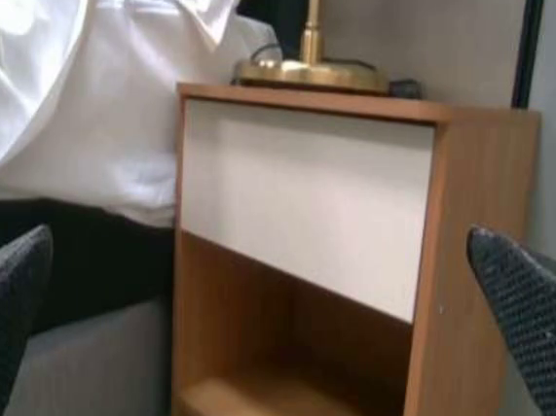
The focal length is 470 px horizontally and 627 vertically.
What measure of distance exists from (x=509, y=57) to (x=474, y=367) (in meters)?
0.342

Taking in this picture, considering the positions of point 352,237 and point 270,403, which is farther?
point 270,403

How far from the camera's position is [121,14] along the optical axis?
0.606 m

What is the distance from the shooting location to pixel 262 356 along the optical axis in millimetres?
903

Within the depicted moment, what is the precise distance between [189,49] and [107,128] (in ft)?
0.512

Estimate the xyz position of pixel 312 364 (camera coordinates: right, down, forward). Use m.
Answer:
(0.062, 0.228, 0.919)

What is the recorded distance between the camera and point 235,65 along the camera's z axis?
0.723 m

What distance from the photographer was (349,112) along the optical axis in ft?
1.659

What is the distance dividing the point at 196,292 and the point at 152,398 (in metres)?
0.161

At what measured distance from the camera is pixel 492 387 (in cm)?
71.1

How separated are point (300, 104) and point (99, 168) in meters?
0.269

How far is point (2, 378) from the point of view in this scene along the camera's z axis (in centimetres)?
8.9

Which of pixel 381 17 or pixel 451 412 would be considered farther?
pixel 381 17

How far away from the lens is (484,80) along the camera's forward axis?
75.1 cm

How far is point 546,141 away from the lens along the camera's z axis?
71.4 centimetres

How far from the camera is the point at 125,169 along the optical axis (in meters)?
0.628

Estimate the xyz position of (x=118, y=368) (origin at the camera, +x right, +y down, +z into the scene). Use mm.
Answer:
(-239, 180, 674)

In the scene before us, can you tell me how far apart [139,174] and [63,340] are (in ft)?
0.642

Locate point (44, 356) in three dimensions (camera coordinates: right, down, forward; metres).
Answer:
(-0.289, 0.138, 0.547)

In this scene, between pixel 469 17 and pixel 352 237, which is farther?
pixel 469 17

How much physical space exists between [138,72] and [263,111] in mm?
190
